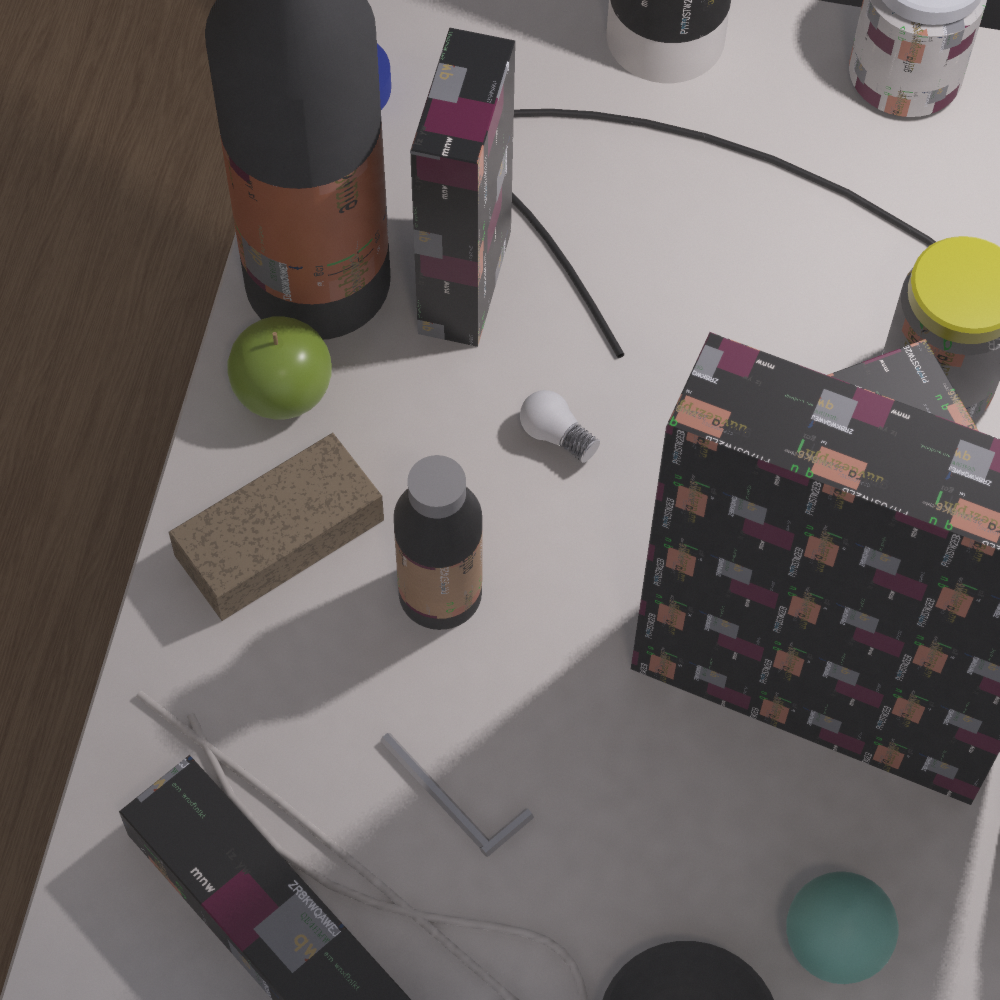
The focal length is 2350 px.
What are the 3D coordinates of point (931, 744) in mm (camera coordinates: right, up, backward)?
(224, -127, -1218)

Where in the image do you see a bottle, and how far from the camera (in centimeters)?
[438,545], 122.0 centimeters

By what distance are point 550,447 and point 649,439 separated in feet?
0.190

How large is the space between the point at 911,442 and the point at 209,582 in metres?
0.421

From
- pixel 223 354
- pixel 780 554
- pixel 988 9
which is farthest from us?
pixel 988 9

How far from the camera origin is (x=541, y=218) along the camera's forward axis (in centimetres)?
143.5

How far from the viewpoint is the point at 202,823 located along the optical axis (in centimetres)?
121.3

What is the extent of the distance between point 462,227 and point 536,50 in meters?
0.255

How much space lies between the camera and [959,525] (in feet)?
3.382

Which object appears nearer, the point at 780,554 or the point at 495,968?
the point at 780,554

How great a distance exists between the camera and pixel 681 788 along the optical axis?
126.5cm

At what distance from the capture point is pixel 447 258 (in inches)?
51.77

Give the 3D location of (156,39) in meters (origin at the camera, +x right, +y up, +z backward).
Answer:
(-0.356, 0.477, -2.430)

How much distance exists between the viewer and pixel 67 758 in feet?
6.768

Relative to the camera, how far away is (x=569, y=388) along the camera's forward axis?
1.380 metres

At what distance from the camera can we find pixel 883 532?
1.053m

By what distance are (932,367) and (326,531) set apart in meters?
0.343

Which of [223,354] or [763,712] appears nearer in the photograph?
[763,712]
